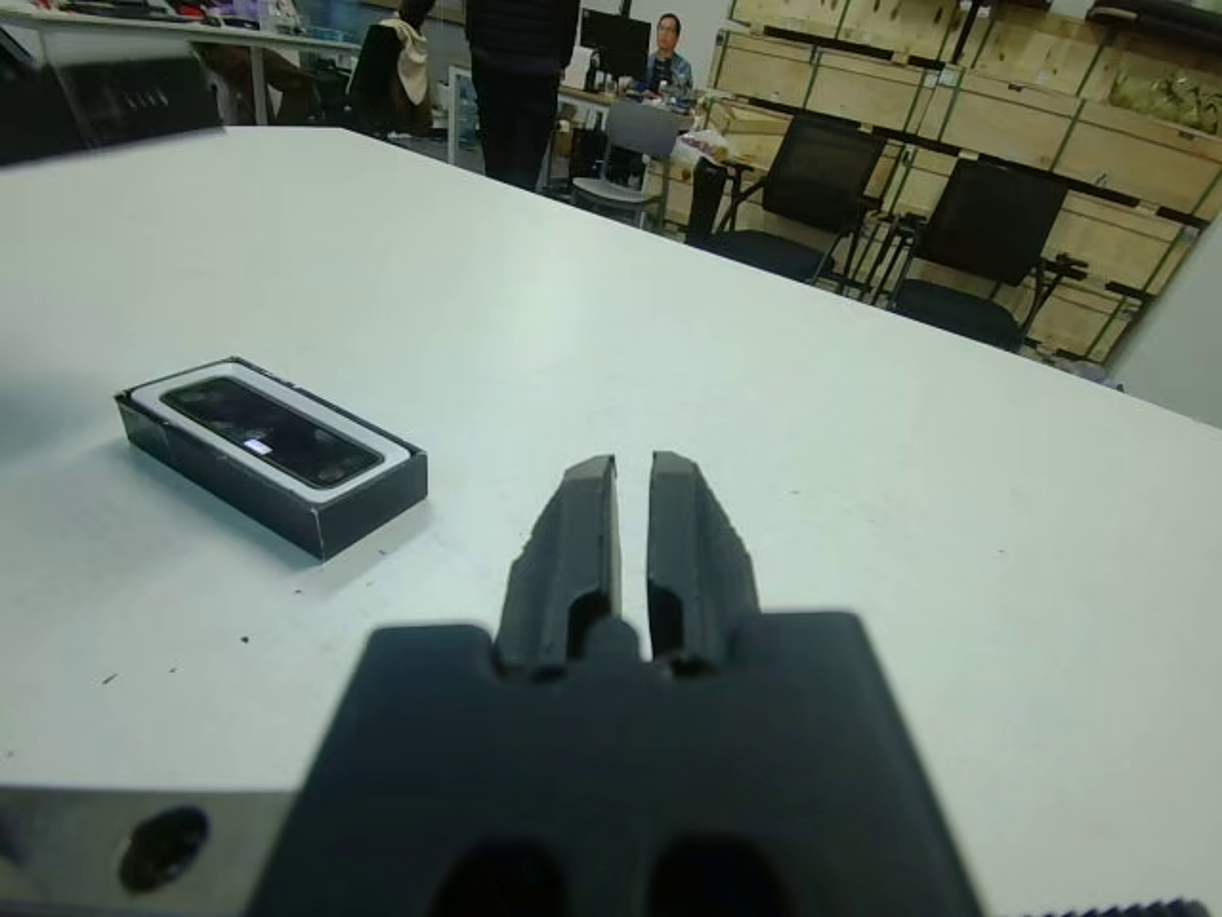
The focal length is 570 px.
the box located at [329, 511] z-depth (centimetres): 18.4
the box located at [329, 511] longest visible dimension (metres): 0.111
